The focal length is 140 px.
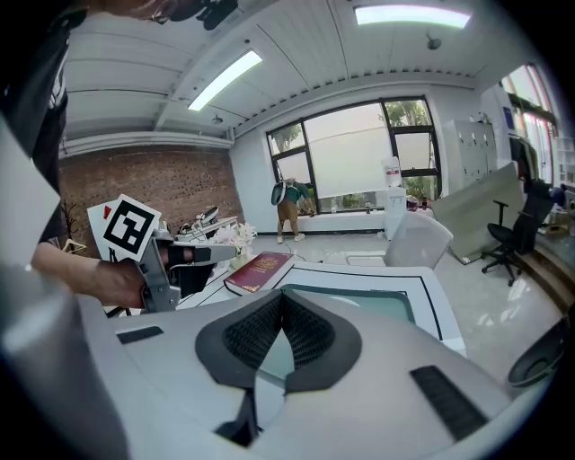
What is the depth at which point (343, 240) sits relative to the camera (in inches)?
96.40

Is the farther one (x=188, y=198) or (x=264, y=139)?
(x=264, y=139)

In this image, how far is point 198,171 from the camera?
8.825 ft

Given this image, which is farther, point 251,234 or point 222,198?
point 222,198

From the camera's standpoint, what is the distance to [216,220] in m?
2.83

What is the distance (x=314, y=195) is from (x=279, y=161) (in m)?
1.23

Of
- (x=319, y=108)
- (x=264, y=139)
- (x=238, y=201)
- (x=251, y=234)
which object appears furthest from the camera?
(x=238, y=201)

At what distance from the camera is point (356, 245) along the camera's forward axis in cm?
215.0

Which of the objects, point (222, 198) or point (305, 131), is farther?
point (222, 198)

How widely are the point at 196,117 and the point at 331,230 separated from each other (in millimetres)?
3695

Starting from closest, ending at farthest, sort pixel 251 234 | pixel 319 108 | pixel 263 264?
pixel 263 264 → pixel 251 234 → pixel 319 108

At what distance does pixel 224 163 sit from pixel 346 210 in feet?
10.95

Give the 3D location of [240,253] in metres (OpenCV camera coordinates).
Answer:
(-0.175, 0.108, 0.507)

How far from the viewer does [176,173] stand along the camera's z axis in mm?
2267

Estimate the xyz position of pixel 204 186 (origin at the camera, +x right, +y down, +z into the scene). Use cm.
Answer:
(-189.8, -93.8, 284.6)

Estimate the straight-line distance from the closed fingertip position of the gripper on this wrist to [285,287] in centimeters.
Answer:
32.0

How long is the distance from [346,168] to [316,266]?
2716 millimetres

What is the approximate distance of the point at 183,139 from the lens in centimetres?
209.7

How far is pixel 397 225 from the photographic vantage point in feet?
6.13

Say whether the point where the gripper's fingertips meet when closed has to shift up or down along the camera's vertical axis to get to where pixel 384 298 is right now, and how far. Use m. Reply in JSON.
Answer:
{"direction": "down", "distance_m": 0.128}

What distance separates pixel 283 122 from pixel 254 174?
4.743 feet

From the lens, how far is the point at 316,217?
9.223ft

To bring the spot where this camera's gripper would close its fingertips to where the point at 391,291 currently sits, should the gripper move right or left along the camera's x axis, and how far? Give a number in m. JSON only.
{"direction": "right", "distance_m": 0.271}

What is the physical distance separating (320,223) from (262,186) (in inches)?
65.99

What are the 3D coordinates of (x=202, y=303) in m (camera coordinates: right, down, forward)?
(-0.280, 0.262, 0.382)

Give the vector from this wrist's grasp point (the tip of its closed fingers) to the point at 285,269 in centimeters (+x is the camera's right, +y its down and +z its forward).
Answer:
(0.7, 10.6, 37.0)

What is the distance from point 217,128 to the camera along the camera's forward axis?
275.7 cm
